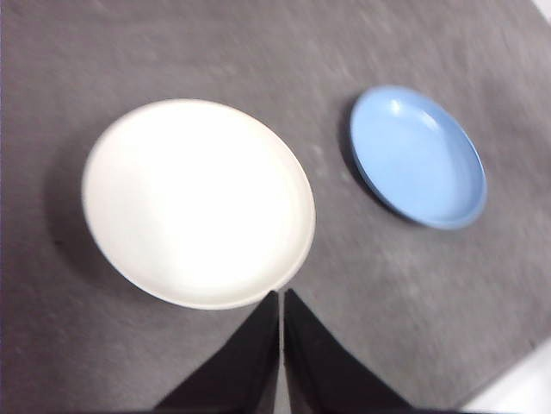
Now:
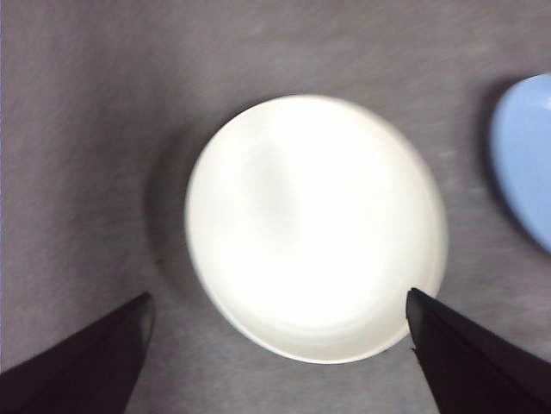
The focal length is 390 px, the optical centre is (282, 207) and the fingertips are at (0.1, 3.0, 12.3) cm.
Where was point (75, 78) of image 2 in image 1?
out of view
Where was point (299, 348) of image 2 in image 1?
[198, 299]
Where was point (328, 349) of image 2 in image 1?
[225, 297]
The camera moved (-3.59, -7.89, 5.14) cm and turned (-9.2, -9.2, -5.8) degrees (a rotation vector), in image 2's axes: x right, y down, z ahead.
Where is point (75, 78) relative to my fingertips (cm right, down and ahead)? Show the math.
Same point in image 1: out of view, so can't triangulate
Estimated depth ≈ 29.6 cm
Right of the camera = (x - centre x) * depth / focal length = (75 - 282) * 29.6 / 390 = -15.7 cm
Down from the camera = (y - centre y) * depth / focal length = (78 - 207) * 29.6 / 390 = -9.8 cm
Offset = (right, down, depth) - fingertips = (-15.7, -9.8, 29.6) - (0.1, 3.0, 12.3) = (-15.8, -12.8, 17.3) cm
Between the fingers? no
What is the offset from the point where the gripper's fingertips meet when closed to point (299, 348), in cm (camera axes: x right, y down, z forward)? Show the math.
Same point in image 1: (198, 299)
Lens distortion: small
Corrected for the turn = (198, 299) rotated by (9.2, 9.2, 5.8) degrees = (258, 228)
Shift in y = 228 - 348 = -120 px
Pixels from centre = 228 - 207 = 21 px
Depth = (focal length * move down - pixels from centre * move ahead) / shift = (390 * (-7.89) - 21 * 5.14) / (-120) = (-3077.1 - 107.94) / (-120) = -3185.04 / (-120) = 26.5 cm
Right of the camera = (x - centre x) * depth / focal length = (299 - 282) * 26.5 / 390 = 1.2 cm
Down from the camera = (y - centre y) * depth / focal length = (348 - 207) * 26.5 / 390 = 9.6 cm
Offset = (right, down, depth) - fingertips = (1.2, 9.6, 26.5) - (0.1, 3.0, 12.3) = (1.1, 6.6, 14.2) cm
Between the fingers? no
